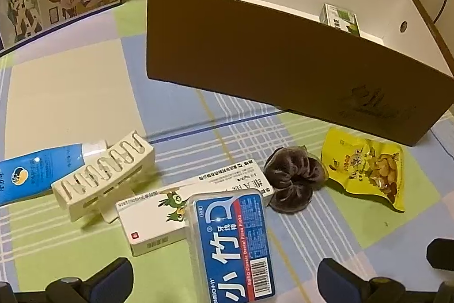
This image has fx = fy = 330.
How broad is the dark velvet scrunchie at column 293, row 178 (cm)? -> Close to 5.6 cm.
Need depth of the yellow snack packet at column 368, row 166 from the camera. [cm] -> Maybe 32.3 cm.
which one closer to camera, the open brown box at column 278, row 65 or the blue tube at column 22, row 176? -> I'd say the blue tube.
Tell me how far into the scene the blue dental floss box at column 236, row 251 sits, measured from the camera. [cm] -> 22.4 cm from the camera.
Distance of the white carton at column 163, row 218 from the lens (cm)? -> Its depth is about 24.8 cm.
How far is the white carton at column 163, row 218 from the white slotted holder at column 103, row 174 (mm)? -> Around 58 mm.
